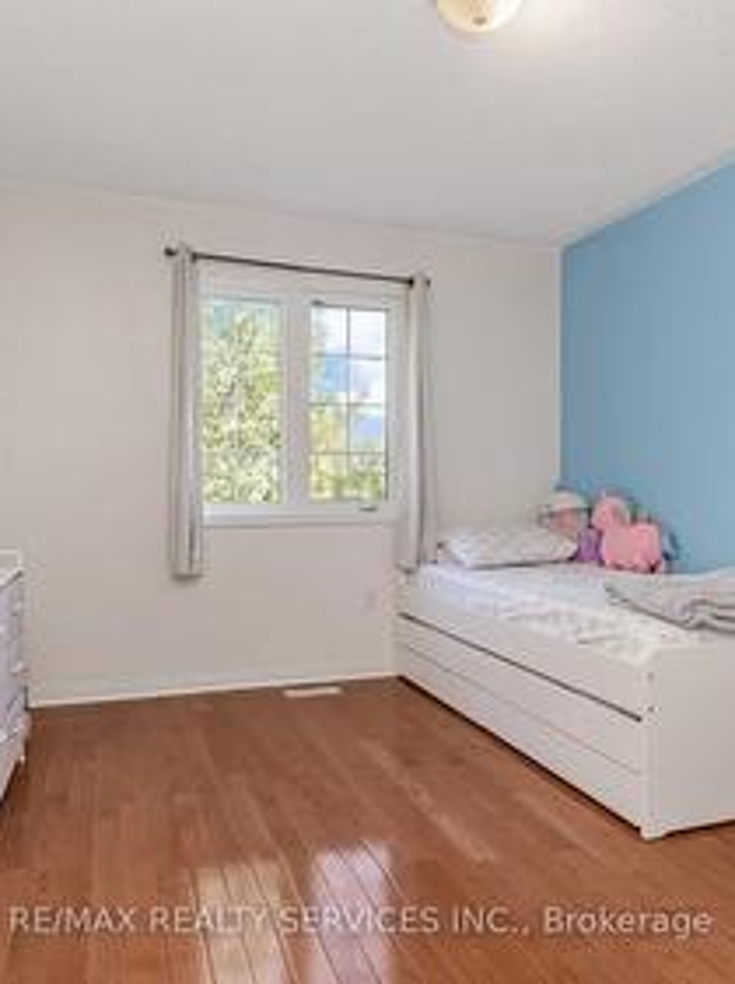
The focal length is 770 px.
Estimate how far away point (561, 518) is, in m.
4.082
